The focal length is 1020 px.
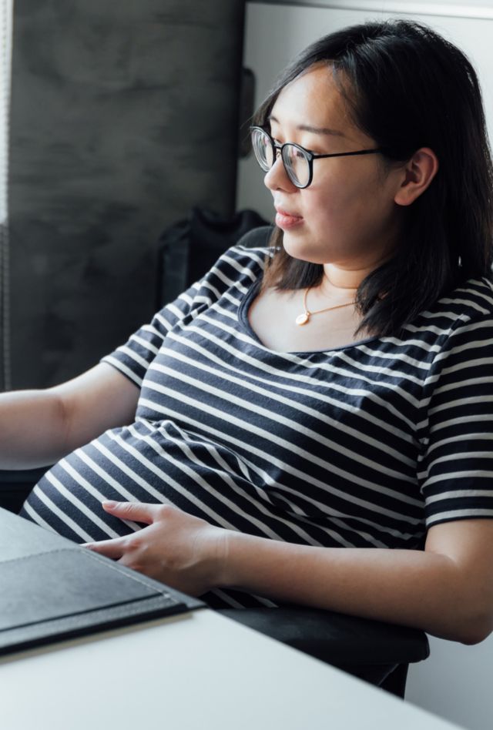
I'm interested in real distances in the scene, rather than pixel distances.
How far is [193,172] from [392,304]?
1.55 m

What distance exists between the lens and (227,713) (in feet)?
2.20

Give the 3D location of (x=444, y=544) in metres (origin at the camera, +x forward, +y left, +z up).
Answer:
(1.13, -0.22, -0.20)

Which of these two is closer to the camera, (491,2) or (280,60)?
(491,2)

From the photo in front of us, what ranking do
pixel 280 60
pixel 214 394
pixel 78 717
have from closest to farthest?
pixel 78 717 < pixel 214 394 < pixel 280 60

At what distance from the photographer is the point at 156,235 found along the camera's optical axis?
2727mm

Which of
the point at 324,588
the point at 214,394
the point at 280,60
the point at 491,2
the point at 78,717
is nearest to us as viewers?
the point at 78,717

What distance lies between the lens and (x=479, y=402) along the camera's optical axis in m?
1.16

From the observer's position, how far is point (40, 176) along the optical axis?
8.32 feet

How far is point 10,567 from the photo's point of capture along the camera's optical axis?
2.88 feet

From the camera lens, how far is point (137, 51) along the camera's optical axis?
2.59 meters

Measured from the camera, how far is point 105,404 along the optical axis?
4.99 ft

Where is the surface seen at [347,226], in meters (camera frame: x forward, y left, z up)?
(1.34, -0.13, 0.18)

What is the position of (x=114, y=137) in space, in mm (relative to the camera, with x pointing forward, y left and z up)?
(2613, 339, 584)

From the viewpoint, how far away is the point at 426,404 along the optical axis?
3.92ft

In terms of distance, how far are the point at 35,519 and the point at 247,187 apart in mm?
1542

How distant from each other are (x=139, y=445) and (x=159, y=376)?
13cm

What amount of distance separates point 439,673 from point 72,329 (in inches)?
51.8

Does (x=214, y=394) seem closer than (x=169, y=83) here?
Yes

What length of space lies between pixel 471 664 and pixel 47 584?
1.15 meters

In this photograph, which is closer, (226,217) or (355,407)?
(355,407)

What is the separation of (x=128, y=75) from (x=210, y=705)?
85.1 inches

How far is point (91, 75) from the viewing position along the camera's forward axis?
2545 mm
